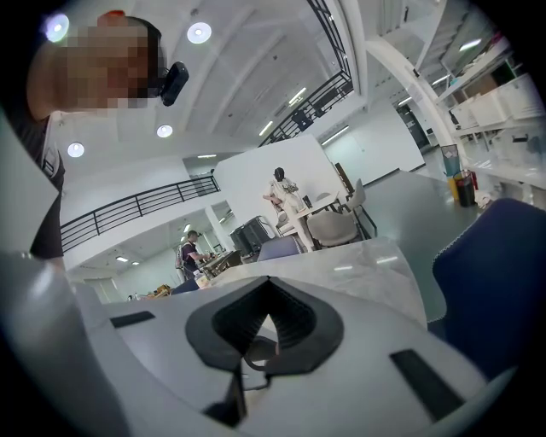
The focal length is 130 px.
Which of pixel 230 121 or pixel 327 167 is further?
pixel 230 121

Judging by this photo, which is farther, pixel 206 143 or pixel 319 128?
pixel 206 143

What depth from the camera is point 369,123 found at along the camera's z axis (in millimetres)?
3317

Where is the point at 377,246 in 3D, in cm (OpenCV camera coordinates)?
(34.0, 9.9, 34.1)

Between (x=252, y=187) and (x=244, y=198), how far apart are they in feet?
1.989

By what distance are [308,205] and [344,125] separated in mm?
4274

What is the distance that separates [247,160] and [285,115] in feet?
17.468

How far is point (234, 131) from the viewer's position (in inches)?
253.15

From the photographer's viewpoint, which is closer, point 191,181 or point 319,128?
point 319,128

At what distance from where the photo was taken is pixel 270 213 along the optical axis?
3.980 m

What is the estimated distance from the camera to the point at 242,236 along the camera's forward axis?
13.781 ft

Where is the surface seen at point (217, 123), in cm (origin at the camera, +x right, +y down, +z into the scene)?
(-266.0, -455.7, 528.9)

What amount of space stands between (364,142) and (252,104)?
17.620 ft

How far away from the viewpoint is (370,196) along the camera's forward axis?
10.318 feet

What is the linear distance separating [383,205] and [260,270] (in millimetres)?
3011

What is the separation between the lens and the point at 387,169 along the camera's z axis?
361.0 centimetres

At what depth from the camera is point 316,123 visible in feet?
11.442

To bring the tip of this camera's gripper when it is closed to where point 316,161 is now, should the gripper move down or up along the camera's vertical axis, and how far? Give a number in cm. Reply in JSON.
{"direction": "up", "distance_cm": 127.5}

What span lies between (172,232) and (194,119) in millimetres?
5236

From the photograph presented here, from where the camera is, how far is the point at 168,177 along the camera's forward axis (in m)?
4.042

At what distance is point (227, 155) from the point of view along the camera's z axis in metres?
6.624

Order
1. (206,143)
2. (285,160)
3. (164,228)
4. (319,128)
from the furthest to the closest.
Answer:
(206,143) > (164,228) > (319,128) > (285,160)

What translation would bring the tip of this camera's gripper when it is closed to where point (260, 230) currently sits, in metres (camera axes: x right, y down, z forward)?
(-0.338, 0.414, 3.793)

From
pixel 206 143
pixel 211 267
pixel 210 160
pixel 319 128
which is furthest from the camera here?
pixel 210 160

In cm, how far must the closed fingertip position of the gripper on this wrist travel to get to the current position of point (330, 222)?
107.1

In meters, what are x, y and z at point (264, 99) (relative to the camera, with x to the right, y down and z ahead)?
(-0.391, -5.786, 5.119)

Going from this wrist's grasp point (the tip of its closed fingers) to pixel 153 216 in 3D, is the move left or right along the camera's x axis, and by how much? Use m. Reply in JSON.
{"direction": "left", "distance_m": 3.740}
